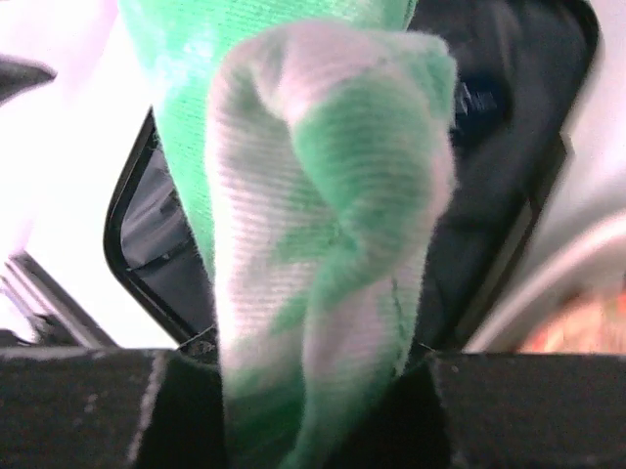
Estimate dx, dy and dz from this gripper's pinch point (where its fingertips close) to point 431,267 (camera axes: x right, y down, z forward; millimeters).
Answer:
(103, 13, 192)

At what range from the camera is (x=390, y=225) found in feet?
0.200

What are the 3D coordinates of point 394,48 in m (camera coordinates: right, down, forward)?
(0.012, -0.030, 0.062)

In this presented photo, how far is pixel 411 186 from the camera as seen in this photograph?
61mm

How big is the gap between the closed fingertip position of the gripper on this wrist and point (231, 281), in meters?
0.087

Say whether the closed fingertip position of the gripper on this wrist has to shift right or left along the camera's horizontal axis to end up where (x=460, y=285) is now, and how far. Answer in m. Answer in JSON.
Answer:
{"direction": "right", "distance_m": 0.116}

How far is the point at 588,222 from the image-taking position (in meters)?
0.338

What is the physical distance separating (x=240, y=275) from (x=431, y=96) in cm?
4.4

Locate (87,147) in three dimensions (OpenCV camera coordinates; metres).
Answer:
(-0.429, -0.162, 0.714)

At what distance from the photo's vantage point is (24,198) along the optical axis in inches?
31.12

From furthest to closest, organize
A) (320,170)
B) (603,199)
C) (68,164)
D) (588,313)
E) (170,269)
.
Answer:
(68,164) > (170,269) > (603,199) > (588,313) > (320,170)

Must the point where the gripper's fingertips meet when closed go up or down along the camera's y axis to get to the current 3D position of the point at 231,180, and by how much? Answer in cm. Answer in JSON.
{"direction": "up", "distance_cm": 2.6}

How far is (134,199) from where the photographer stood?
0.487 meters

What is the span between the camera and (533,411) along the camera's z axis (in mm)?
32

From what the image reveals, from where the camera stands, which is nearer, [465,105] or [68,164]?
[465,105]

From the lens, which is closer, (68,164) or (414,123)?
(414,123)

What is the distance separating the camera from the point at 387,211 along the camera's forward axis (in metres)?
0.061

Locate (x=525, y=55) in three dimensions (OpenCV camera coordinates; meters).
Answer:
(0.179, -0.153, 0.329)

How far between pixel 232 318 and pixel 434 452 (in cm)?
4.1

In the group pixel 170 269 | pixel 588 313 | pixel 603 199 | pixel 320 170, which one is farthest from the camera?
pixel 170 269

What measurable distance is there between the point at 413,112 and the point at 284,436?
0.181 feet

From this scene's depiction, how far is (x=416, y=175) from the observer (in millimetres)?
61

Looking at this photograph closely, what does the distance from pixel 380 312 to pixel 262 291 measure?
2.0 cm

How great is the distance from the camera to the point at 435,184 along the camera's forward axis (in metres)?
0.063

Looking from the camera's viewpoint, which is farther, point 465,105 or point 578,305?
point 465,105

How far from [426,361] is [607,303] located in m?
0.302

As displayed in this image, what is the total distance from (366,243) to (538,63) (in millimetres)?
345
